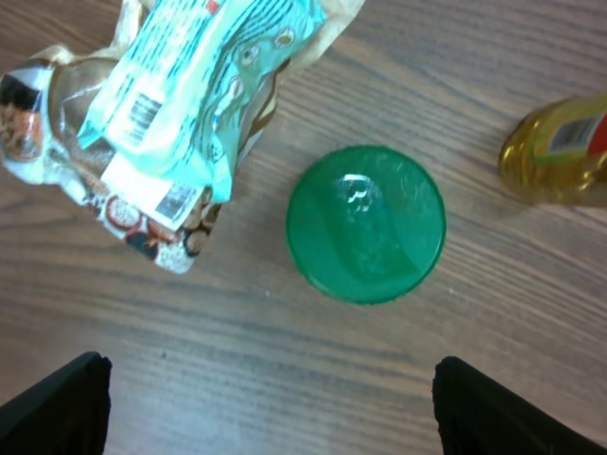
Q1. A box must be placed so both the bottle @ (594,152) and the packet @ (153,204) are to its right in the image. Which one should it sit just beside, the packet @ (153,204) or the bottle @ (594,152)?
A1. The packet.

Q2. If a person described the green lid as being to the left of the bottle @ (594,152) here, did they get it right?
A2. Yes.

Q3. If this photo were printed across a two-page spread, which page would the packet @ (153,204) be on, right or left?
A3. Left.

